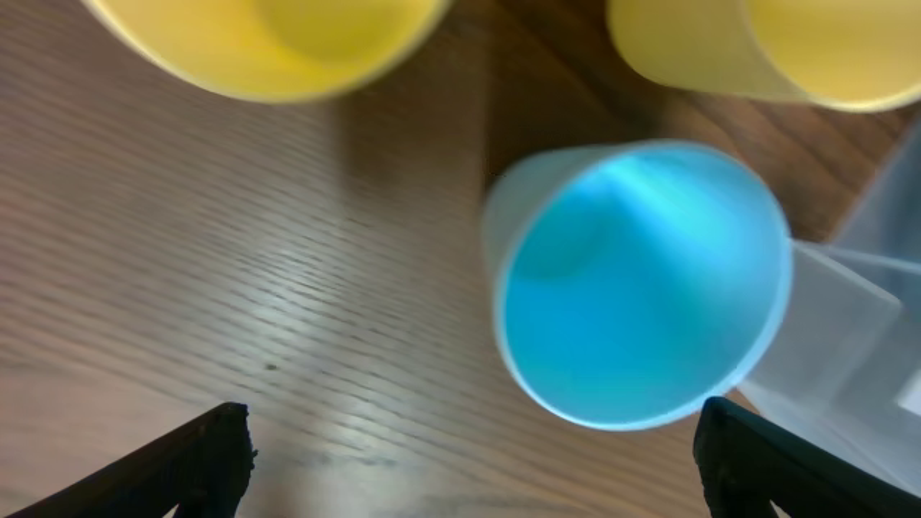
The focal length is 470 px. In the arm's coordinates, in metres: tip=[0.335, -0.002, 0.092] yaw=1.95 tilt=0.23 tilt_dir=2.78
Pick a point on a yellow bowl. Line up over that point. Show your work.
Yellow bowl: pixel (350, 30)
Spot straight below the gripper: (421, 270)
Gap right in the image ≈ -0.025 m
Gap up in the image ≈ 0.089 m
Image right, in the arm's axes = (cos(yaw), sin(yaw)) = (cos(1.95), sin(1.95)) = (-0.370, 0.929)
Image up, in the arm's axes = (-sin(yaw), cos(yaw)) = (-0.929, -0.370)
Move = gap right * image right + gap up * image up = -0.025 * (-0.370, 0.929) + 0.089 * (-0.929, -0.370) = (-0.073, -0.056) m
Target = tip + move = (0.335, -0.002) + (-0.073, -0.056) = (0.262, -0.058) m
Length of the move = sqrt((-0.073)^2 + (-0.056)^2) = 0.092 m
Already lined up (within 0.02 m)? 0.092 >= 0.02, so no
